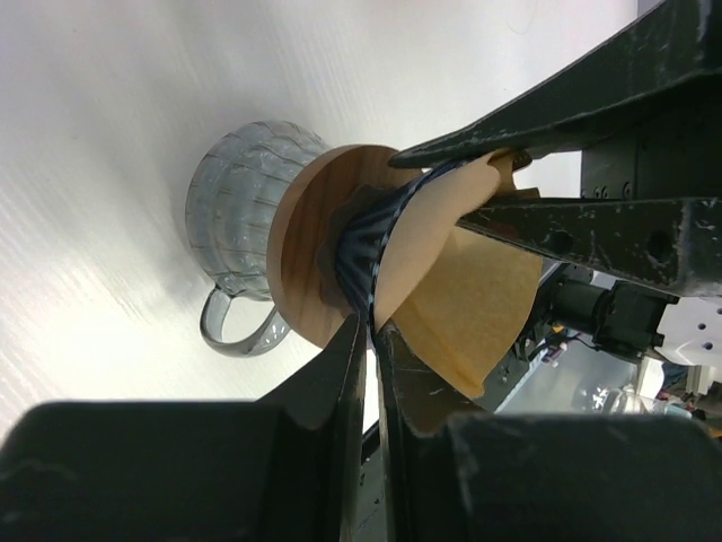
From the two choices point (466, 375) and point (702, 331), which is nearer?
point (466, 375)

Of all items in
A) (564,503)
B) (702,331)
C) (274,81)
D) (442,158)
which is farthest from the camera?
(702,331)

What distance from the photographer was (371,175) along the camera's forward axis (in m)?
0.195

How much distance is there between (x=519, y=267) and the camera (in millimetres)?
199

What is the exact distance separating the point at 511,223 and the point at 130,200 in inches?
7.61

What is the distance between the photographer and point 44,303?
21.6 cm

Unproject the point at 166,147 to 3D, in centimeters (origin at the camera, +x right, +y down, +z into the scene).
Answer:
(-10.8, -6.7, 23.5)

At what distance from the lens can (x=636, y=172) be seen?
0.425 feet

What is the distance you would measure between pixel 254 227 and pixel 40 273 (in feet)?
0.349

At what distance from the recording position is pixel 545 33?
437 mm

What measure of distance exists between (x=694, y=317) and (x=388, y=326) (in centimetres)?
43.8

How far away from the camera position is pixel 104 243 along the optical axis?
0.227 m

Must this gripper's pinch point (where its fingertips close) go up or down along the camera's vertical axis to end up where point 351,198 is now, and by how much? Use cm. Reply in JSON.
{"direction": "up", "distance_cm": 5.1}

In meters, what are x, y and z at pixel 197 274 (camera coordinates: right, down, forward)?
(-0.102, 0.002, 0.265)

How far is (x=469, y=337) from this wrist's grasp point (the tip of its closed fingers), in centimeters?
5.9

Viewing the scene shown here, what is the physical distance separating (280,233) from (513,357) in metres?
0.450

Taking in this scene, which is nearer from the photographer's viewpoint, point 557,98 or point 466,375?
point 557,98

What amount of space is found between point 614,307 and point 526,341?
0.349ft

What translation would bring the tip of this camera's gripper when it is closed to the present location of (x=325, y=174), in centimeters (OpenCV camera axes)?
(-1.8, -5.9, 3.1)

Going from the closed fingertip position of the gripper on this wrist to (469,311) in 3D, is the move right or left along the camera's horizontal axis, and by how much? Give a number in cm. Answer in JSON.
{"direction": "right", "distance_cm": 4.5}

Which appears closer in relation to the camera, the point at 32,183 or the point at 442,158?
the point at 442,158

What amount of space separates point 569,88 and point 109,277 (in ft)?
0.753

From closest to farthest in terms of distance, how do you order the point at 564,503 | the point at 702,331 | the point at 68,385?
the point at 564,503 < the point at 68,385 < the point at 702,331

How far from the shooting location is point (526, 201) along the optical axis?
0.144 meters

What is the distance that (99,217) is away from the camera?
0.223 meters

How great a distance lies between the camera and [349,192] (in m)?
0.190

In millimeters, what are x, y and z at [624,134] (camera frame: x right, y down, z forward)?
(79, -42, 135)
